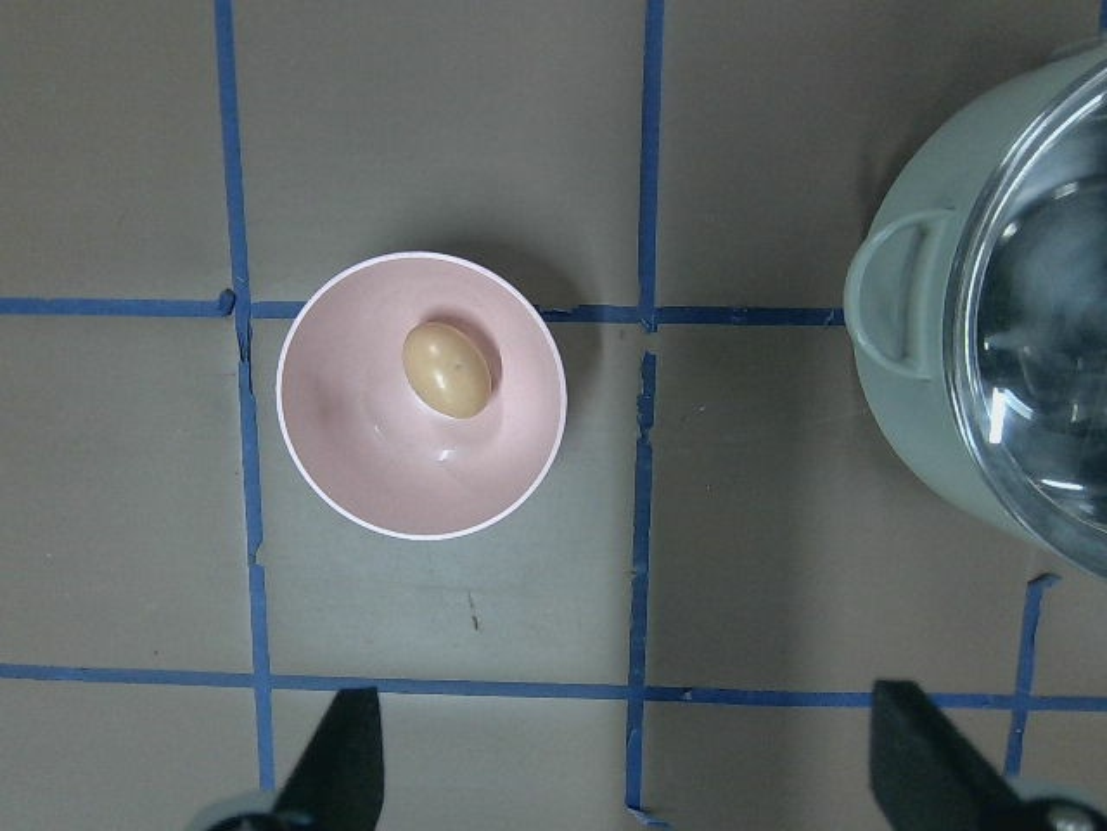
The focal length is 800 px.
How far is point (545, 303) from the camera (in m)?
0.47
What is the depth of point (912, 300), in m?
0.35
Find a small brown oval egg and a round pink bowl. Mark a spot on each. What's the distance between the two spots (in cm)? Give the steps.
Small brown oval egg: at (443, 362), depth ≈ 43.7 cm
Round pink bowl: at (409, 471), depth ≈ 46.9 cm
Offset in the image plane ≈ 6.7 cm
Depth offset = 46.9 - 43.7 = 3.2 cm
Total distance = √(offset in the image plane² + depth offset²) = √(6.7² + 3.2²) = 7.4 cm
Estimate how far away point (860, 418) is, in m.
0.47
